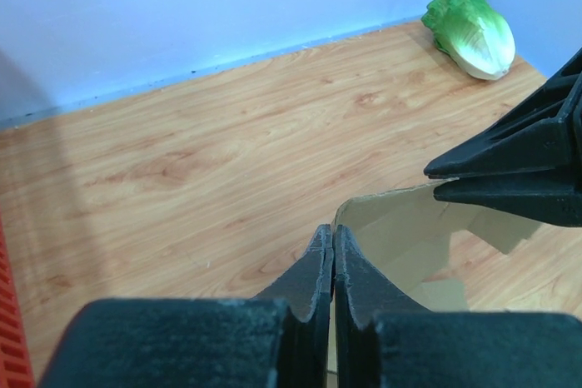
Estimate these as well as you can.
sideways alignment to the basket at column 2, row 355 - left by 25.5 cm
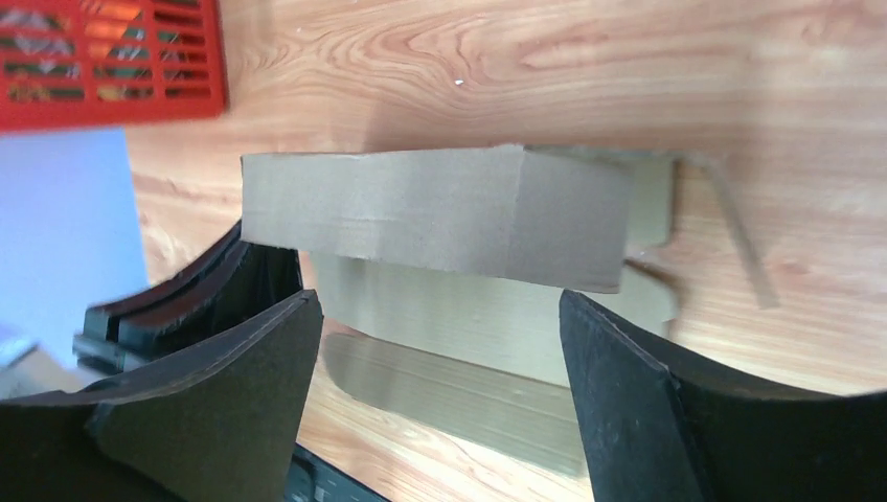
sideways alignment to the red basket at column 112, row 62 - left by 23.8 cm
